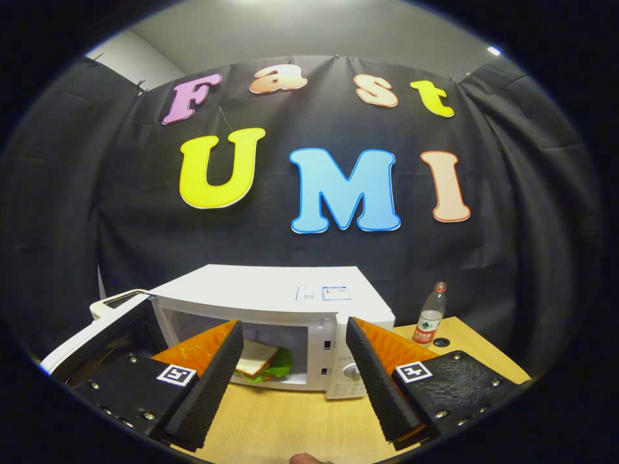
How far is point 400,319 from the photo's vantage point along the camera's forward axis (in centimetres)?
55.8

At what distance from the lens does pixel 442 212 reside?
574mm

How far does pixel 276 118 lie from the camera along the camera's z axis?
0.595 meters

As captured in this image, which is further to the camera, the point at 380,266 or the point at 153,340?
the point at 380,266

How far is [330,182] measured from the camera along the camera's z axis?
0.586 metres

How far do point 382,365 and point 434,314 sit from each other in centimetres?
42.4

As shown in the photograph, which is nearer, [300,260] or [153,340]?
[153,340]

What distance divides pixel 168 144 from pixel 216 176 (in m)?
0.298

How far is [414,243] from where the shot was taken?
1.882ft

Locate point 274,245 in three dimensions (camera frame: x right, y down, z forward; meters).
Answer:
(-0.100, 0.043, 0.583)

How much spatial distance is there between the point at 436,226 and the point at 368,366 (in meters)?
0.618

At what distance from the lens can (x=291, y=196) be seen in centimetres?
58.6

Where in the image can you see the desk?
(290, 425)

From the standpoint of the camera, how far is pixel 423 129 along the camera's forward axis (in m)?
0.590

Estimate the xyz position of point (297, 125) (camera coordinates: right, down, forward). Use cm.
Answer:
(-3.1, -39.1, 59.3)

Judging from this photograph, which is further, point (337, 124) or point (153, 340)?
point (337, 124)

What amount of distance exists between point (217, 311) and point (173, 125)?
0.813m

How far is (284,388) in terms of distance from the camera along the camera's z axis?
0.906 ft

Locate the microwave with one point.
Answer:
(271, 305)
